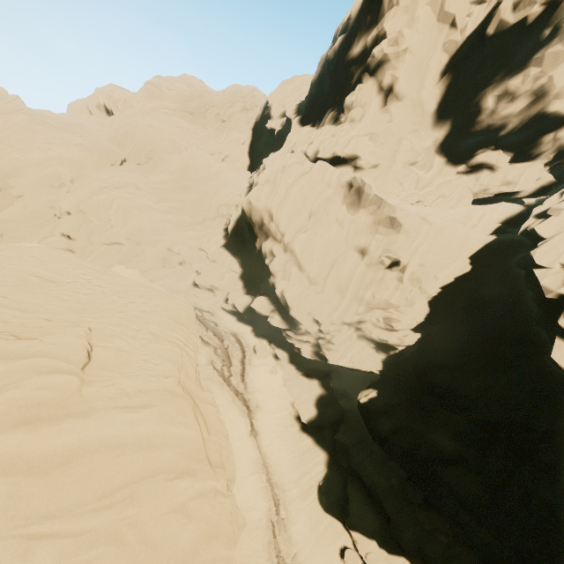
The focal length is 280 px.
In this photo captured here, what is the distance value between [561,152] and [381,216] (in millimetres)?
18944

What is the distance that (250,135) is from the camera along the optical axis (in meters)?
50.1

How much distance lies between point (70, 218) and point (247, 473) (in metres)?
32.2

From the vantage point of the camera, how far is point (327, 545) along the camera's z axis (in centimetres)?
1800

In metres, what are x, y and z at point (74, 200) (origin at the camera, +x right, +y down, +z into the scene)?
(-23.17, -9.10, 31.48)

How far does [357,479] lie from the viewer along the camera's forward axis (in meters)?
20.3

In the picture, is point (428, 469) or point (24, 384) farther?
point (428, 469)

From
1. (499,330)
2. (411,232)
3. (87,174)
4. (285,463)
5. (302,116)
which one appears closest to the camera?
(499,330)

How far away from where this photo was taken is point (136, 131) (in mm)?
41250

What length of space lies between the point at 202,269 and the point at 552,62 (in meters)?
33.9

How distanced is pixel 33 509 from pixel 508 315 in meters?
22.4

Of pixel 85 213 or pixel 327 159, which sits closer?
pixel 327 159

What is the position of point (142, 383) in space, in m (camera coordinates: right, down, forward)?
(-5.70, 4.16, 11.52)

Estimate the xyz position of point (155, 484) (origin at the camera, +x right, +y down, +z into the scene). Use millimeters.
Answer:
(-4246, 6791, 9469)

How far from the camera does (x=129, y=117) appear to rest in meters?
43.7

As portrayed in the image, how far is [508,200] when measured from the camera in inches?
1134

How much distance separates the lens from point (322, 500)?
770 inches

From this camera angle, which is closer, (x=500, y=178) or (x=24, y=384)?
(x=24, y=384)

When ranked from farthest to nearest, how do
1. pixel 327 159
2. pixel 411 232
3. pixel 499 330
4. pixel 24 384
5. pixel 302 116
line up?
pixel 302 116 → pixel 327 159 → pixel 411 232 → pixel 499 330 → pixel 24 384

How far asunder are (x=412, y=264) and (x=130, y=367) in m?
17.5

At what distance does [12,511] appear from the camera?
301 inches

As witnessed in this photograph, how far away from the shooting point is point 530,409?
13.8 metres

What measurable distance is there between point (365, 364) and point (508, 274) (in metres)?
10.9
